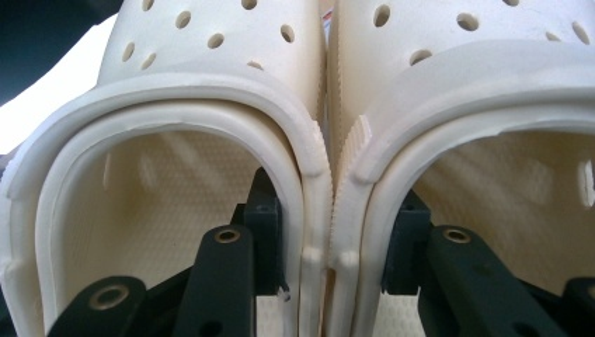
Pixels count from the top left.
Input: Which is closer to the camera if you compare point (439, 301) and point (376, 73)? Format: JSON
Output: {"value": "point (439, 301)"}
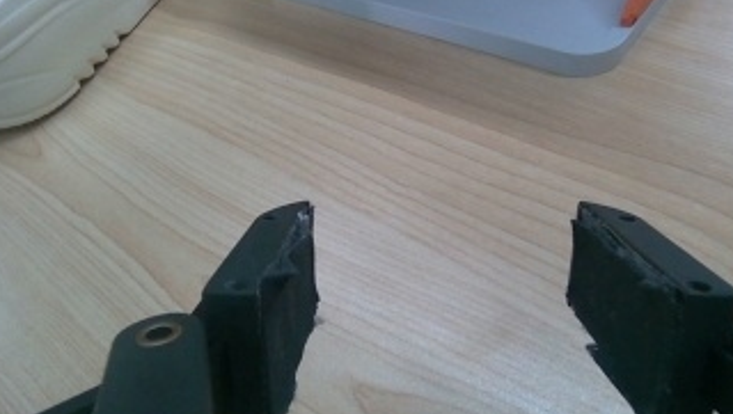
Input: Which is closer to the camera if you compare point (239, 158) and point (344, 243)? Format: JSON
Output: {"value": "point (344, 243)"}
